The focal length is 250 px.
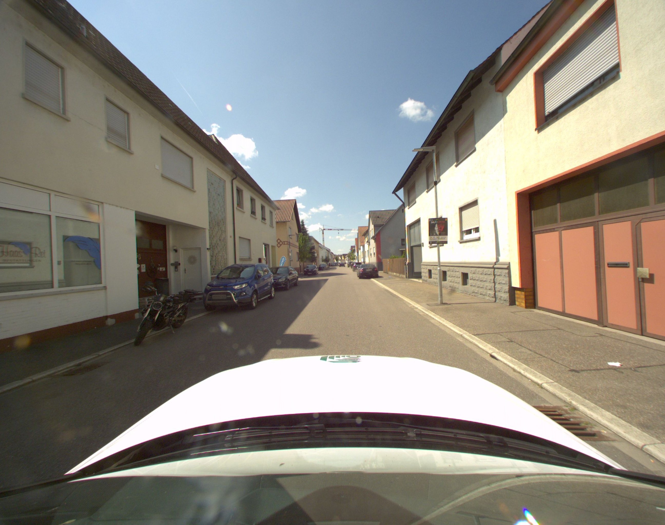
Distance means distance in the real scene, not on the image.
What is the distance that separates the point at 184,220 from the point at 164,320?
18.9 feet

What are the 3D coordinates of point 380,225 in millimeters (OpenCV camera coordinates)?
(6383, -5232, 37006)

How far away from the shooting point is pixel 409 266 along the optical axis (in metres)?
19.0

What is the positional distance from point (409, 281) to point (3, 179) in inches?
645

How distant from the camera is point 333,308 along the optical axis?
332 inches

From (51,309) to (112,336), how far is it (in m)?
1.25

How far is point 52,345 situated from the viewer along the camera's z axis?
5.27 meters

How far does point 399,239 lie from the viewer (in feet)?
115

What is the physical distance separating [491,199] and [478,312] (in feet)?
12.3

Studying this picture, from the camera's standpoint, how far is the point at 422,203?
1498 centimetres

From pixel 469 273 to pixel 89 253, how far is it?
11.8 metres

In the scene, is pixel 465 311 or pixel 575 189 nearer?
pixel 575 189

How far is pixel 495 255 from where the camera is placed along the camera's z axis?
7.87m

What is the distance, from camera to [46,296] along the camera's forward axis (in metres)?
5.33

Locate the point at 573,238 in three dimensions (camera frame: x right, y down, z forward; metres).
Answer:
(5.18, -0.49, 5.47)

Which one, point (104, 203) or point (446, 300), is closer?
point (104, 203)

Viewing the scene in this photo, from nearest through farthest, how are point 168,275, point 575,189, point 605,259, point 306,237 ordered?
point 605,259 < point 575,189 < point 168,275 < point 306,237

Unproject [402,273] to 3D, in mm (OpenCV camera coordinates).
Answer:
(5551, 1075, 21172)

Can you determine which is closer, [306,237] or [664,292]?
[664,292]

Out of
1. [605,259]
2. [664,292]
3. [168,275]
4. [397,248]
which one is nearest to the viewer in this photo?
[664,292]

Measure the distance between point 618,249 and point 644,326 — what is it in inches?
53.6

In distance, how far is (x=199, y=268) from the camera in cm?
1189

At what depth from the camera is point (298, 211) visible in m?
35.6
